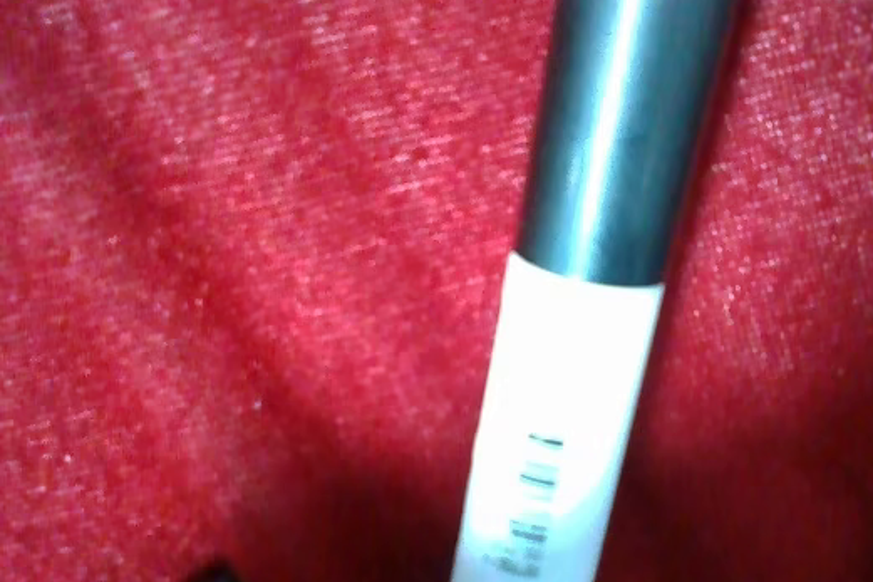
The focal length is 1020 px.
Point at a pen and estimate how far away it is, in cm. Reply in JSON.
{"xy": [639, 42], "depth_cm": 8.0}
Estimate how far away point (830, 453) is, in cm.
10.6
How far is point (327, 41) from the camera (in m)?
0.095
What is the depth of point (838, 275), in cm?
10.1
